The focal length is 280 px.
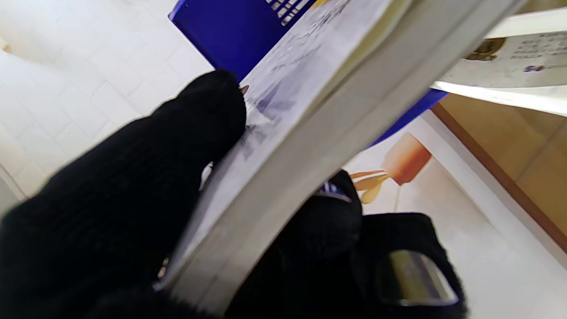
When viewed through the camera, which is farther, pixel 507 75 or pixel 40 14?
pixel 40 14

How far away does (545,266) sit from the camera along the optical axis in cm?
54.8

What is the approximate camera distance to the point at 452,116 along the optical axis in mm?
562

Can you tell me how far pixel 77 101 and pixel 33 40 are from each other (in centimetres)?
17.5

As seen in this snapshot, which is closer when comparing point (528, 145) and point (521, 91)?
point (521, 91)

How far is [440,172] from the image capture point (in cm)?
54.5

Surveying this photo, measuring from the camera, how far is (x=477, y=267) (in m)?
0.54

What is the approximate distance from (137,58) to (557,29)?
0.60 metres

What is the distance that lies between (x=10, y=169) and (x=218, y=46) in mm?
570

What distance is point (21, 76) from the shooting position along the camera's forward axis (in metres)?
0.54

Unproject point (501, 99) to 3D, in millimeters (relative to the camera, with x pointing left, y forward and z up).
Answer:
(-133, 173, 37)

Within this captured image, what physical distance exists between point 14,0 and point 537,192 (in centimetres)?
116.4

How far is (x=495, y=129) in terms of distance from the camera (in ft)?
1.86

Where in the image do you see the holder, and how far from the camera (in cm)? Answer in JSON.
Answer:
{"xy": [235, 23], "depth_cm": 24.1}

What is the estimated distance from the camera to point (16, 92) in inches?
21.22

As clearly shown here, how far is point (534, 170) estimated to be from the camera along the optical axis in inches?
22.28

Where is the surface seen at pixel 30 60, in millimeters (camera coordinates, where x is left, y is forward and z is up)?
(523, 547, 205)

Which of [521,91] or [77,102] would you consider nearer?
[521,91]
